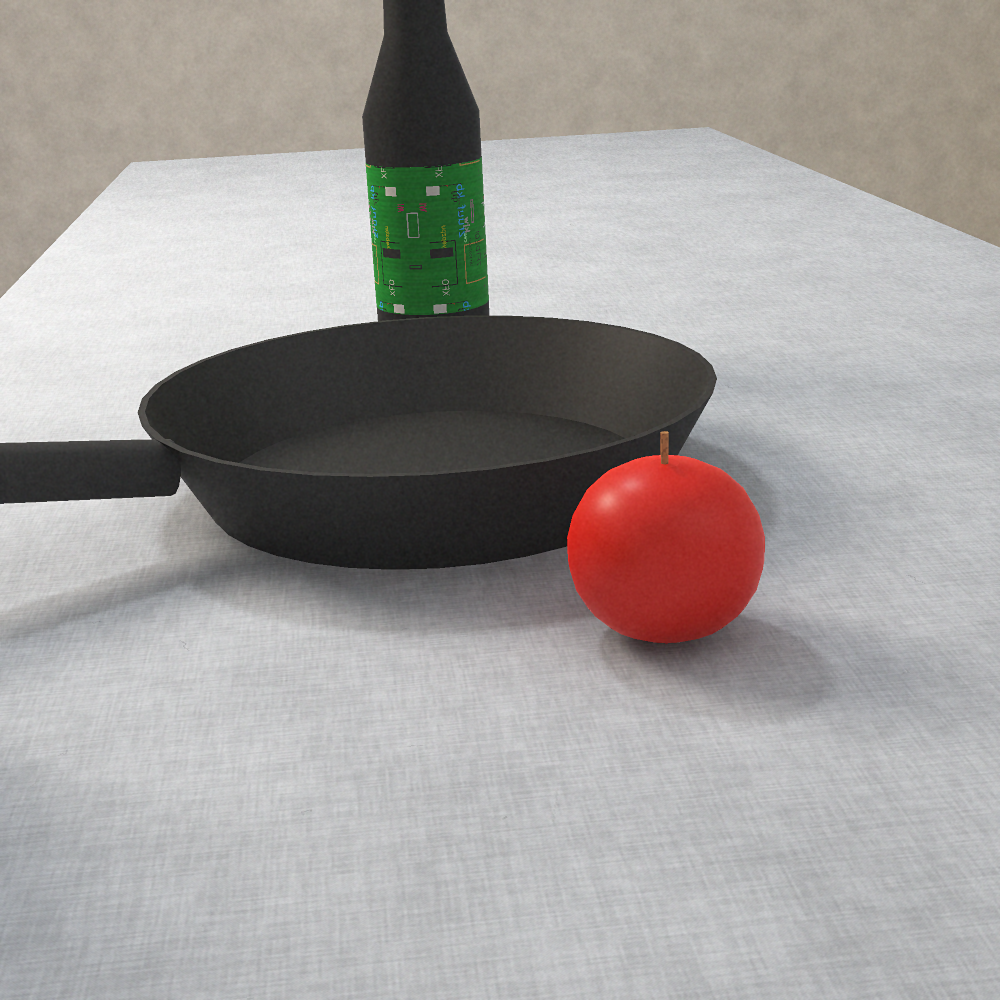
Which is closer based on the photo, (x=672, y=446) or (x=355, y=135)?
(x=672, y=446)

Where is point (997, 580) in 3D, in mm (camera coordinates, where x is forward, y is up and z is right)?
(512, -28, 173)

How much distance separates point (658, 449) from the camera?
556mm

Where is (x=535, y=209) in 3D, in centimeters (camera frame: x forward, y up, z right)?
(130.7, 25.8, 3.1)

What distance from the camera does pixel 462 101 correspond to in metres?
0.74

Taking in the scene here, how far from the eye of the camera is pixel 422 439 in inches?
26.78

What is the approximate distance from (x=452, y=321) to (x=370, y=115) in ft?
0.37

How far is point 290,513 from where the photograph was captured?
53.5cm

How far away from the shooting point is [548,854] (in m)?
0.37

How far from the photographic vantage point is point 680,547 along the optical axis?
1.460 ft

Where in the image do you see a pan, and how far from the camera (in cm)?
(392, 425), 70.3 cm

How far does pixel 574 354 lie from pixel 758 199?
65.6 cm

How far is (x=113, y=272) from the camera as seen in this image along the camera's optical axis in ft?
3.68

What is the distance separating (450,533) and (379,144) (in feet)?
0.93

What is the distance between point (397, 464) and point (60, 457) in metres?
0.16

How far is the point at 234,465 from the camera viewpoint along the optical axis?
52.7 cm

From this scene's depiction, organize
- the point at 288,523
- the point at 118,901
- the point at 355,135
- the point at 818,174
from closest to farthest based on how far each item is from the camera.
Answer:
the point at 118,901 < the point at 288,523 < the point at 818,174 < the point at 355,135

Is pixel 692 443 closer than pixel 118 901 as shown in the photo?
No
